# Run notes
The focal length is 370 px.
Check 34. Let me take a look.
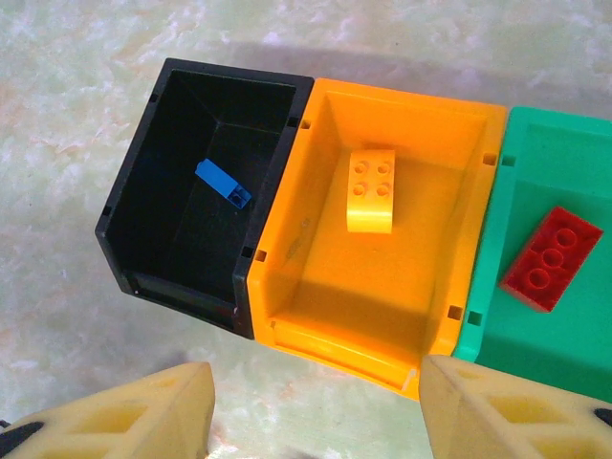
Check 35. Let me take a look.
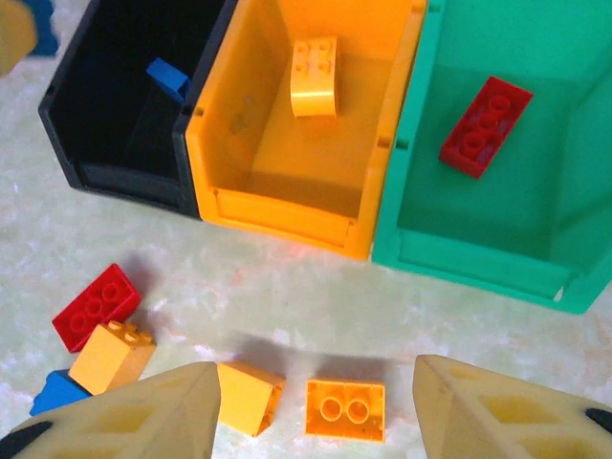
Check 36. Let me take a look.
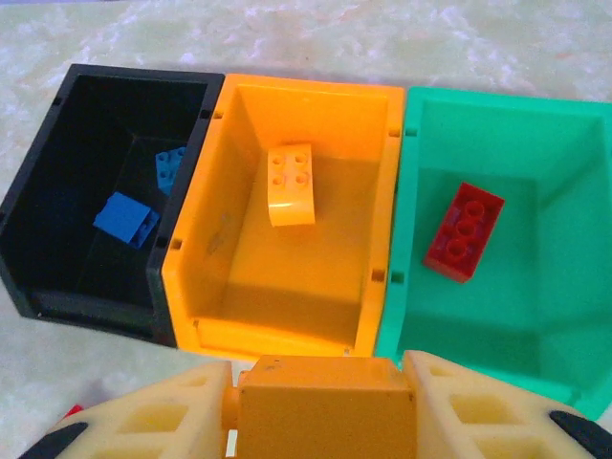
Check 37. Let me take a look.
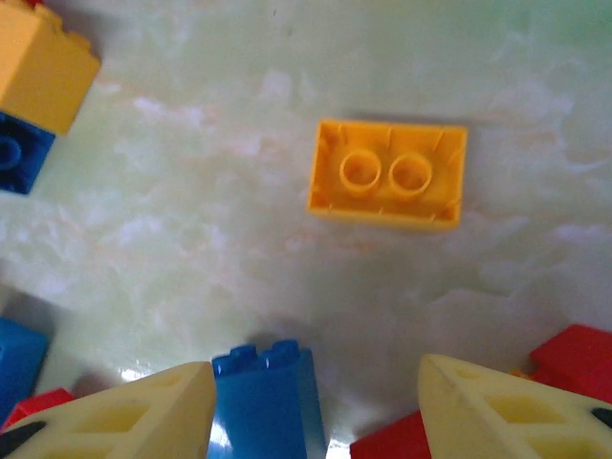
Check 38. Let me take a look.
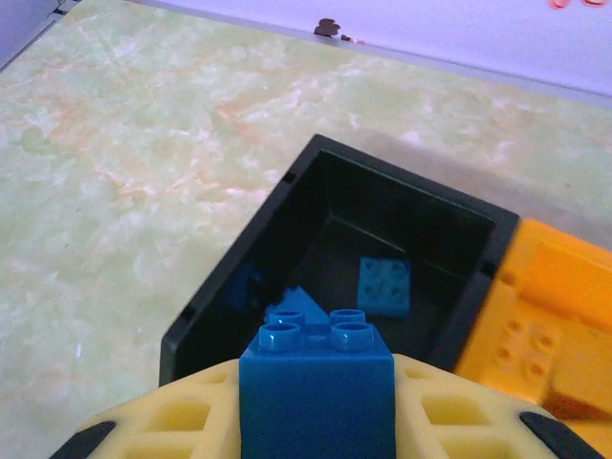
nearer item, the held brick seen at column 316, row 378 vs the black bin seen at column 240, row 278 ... the held brick
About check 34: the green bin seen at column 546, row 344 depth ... 25 cm
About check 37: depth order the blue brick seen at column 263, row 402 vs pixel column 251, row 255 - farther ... pixel column 251, row 255
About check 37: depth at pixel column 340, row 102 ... 15 cm
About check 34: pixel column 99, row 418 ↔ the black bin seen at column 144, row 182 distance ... 24 cm
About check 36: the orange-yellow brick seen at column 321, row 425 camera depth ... 7 cm
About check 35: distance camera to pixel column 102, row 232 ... 31 cm
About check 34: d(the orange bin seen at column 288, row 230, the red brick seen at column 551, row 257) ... 17 cm
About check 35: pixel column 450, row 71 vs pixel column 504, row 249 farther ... pixel column 450, row 71
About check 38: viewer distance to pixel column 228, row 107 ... 35 cm
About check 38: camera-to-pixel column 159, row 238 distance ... 29 cm
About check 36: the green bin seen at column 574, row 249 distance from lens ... 22 cm
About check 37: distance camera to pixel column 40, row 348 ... 15 cm
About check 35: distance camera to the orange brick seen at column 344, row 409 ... 23 cm
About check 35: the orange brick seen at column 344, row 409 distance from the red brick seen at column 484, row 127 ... 21 cm
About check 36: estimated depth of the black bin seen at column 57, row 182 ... 26 cm
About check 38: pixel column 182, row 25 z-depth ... 42 cm
